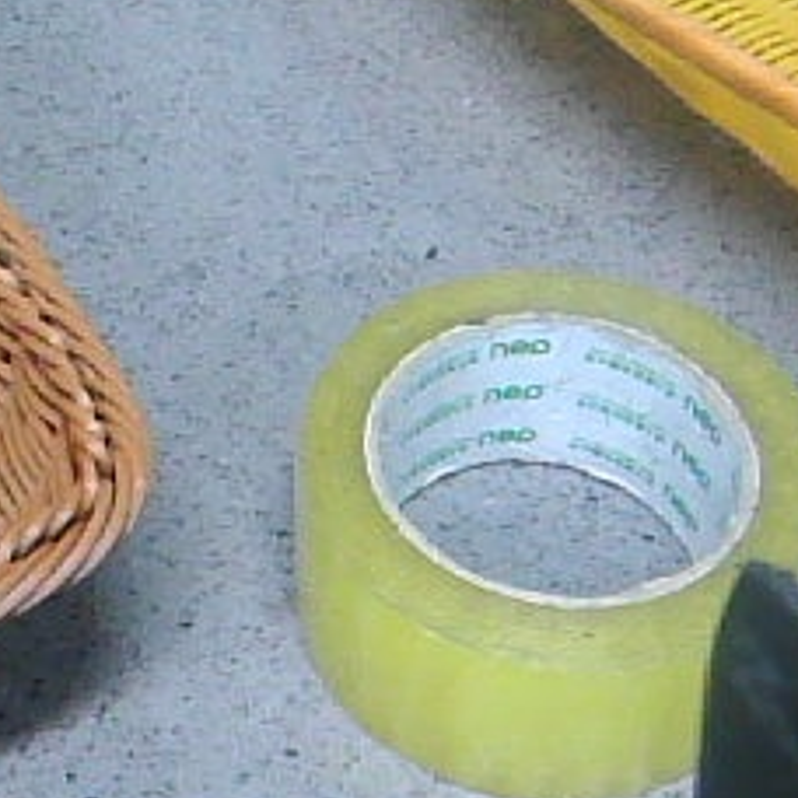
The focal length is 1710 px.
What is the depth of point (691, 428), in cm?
37.8
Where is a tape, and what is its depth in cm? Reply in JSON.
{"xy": [519, 691], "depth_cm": 32.6}
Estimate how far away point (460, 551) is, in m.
0.398
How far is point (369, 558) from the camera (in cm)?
33.5
